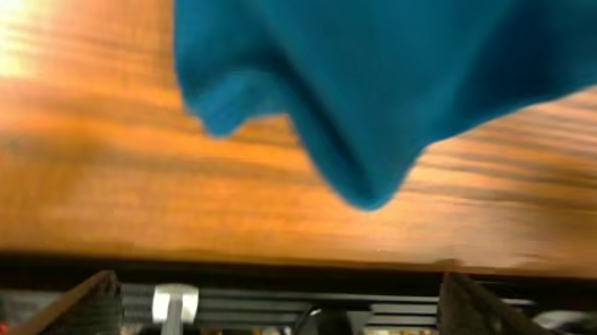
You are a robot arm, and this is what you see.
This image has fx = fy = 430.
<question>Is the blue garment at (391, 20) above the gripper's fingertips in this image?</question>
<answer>yep</answer>
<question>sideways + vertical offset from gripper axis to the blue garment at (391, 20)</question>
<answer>right by 3.7cm; up by 4.5cm</answer>
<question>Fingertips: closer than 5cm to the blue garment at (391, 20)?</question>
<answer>nope</answer>
